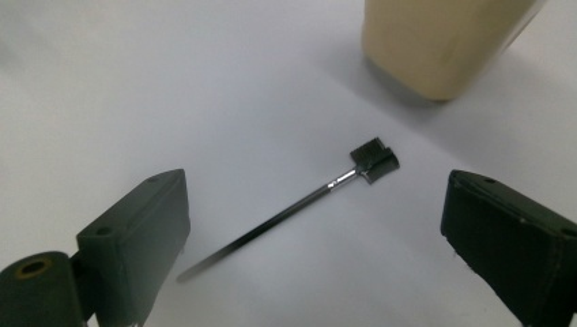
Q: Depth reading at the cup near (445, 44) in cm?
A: 15.5 centimeters
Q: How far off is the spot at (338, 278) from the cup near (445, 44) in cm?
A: 14.4 centimeters
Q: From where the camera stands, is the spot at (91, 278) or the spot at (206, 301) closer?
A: the spot at (91, 278)
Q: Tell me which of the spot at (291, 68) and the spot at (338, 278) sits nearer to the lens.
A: the spot at (338, 278)
